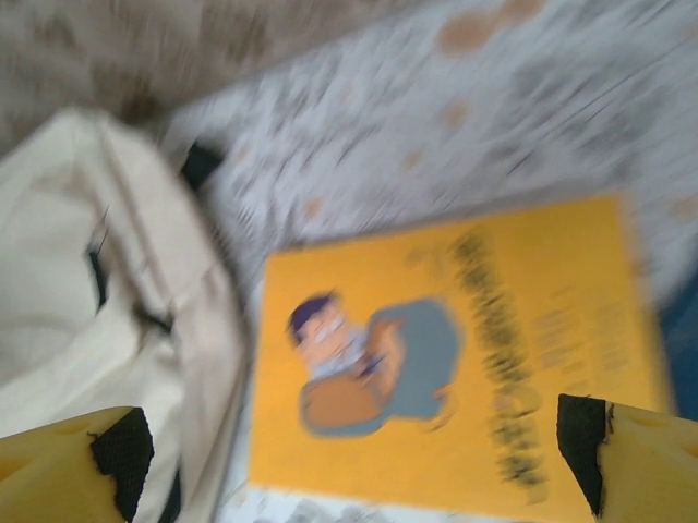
the backpack at pixel (142, 262) left or right of hand	Left
TCP to the backpack at pixel (142, 262) along tool axis	219 millimetres
